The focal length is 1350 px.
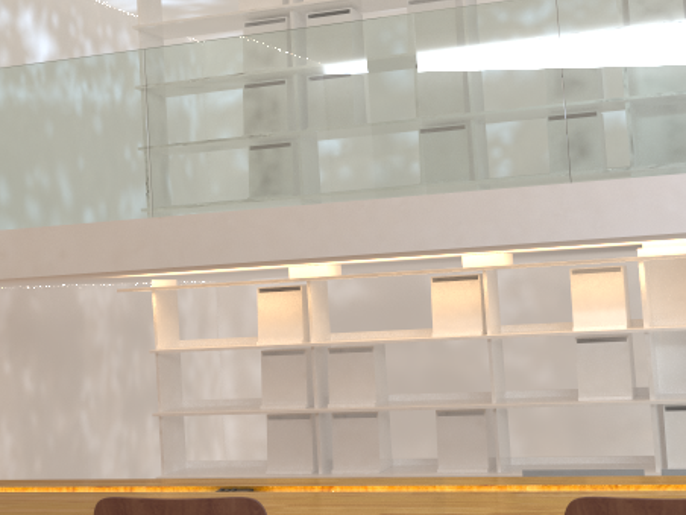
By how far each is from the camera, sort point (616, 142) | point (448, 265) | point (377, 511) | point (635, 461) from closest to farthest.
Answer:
point (377, 511) → point (616, 142) → point (635, 461) → point (448, 265)

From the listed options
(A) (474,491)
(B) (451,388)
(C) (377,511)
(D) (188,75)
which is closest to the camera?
(C) (377,511)

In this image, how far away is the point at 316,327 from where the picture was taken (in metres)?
6.94

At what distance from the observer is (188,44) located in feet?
19.3

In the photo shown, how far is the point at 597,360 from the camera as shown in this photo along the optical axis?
257 inches

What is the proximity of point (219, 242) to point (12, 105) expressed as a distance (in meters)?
1.26

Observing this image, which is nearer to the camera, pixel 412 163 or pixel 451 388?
pixel 412 163

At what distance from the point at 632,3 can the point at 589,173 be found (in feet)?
2.25

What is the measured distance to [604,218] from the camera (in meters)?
5.26

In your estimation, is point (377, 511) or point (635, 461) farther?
point (635, 461)

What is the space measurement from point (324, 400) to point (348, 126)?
72.4 inches

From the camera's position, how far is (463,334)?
6663 millimetres

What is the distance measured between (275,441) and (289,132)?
1933mm

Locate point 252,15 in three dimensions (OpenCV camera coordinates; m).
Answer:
(-0.47, -1.27, 7.00)

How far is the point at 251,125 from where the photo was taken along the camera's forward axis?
19.0ft

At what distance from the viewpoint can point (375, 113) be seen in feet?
18.5

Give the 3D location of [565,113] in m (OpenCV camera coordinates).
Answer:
(0.88, -0.57, 5.41)

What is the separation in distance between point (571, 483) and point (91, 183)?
130 inches

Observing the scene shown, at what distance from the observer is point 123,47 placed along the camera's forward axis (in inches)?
393

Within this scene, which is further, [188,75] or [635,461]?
[635,461]

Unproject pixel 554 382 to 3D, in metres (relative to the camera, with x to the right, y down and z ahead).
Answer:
(1.62, 0.95, 10.65)

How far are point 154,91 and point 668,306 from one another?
106 inches

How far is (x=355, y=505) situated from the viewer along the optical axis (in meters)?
3.14
